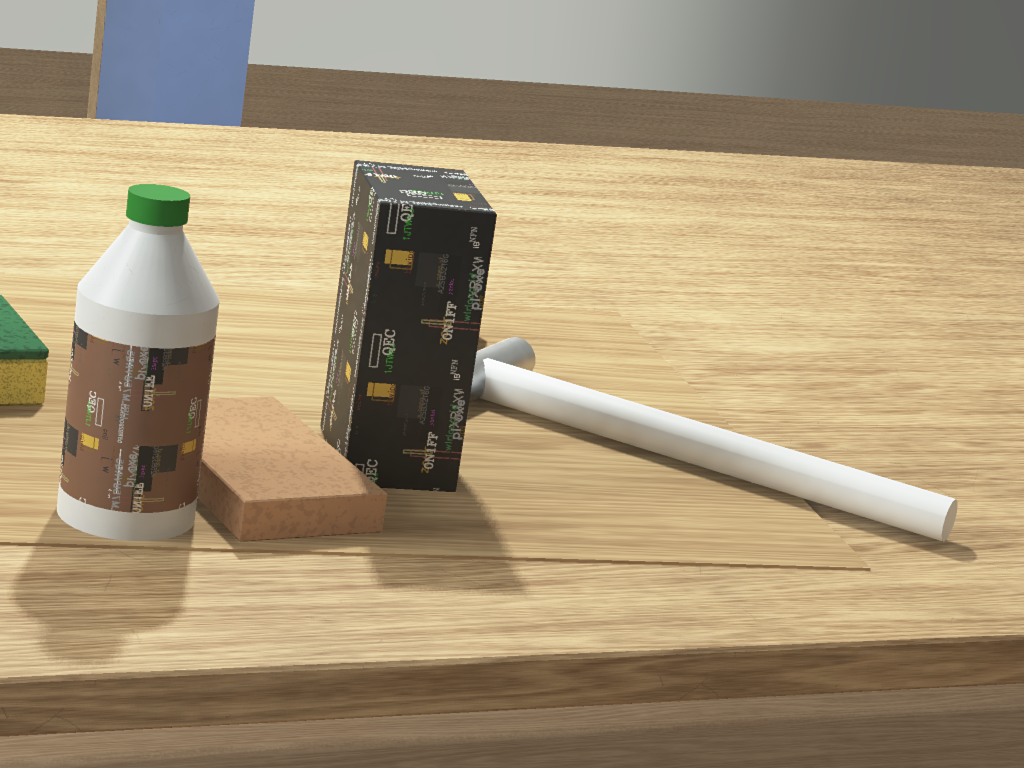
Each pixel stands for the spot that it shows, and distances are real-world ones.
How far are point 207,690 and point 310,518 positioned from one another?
0.169m

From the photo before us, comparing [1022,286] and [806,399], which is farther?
[1022,286]

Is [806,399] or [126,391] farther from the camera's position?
[806,399]

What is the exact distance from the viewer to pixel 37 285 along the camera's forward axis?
1.557m

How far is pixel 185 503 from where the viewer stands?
3.913 feet

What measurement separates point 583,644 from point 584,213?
0.866m

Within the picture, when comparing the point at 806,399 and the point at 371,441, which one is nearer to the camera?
the point at 371,441

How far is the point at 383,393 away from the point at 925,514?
31.2 centimetres

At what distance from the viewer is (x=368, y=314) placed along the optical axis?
1.264m

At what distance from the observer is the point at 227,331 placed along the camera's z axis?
1.523 m

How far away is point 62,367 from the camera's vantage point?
4.629ft

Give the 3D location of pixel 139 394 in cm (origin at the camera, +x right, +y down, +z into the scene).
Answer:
(-17.9, 0.5, 115.6)

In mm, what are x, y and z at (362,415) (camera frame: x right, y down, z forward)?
(-80, 17, 1282)

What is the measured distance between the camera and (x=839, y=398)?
1.585 metres

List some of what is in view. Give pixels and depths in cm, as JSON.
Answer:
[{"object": "hammer", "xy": [705, 444], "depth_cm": 139.2}]

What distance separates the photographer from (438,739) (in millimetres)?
2640

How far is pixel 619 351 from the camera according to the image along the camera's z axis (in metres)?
1.607

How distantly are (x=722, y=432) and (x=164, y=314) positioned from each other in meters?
0.386
